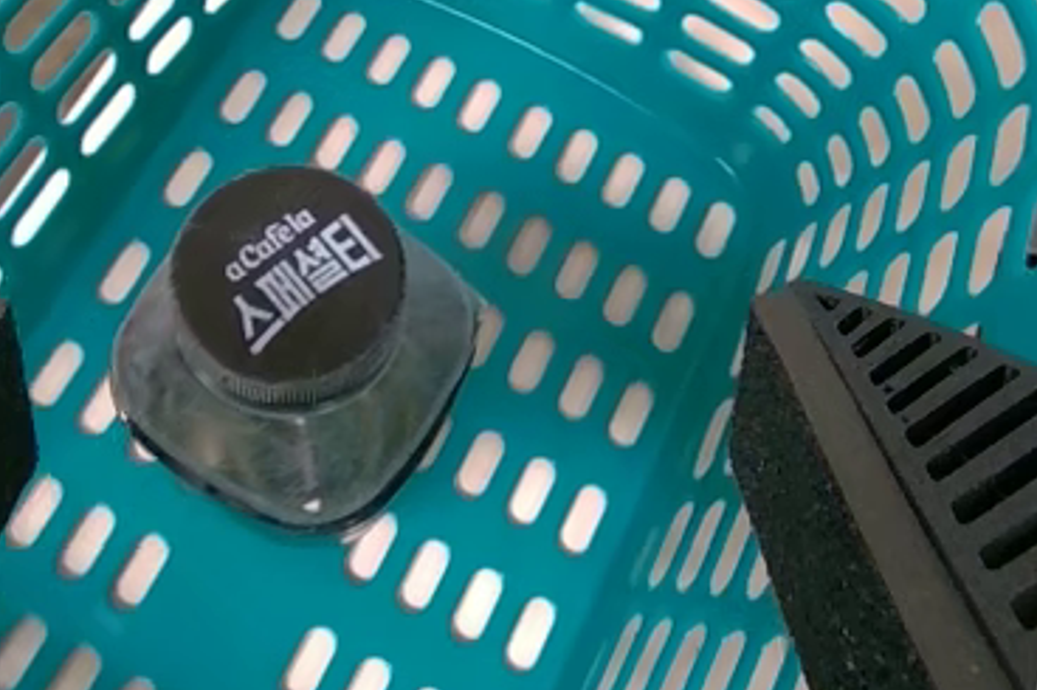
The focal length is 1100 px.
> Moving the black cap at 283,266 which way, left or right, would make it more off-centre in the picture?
Left.
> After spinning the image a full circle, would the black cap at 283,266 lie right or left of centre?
Left.
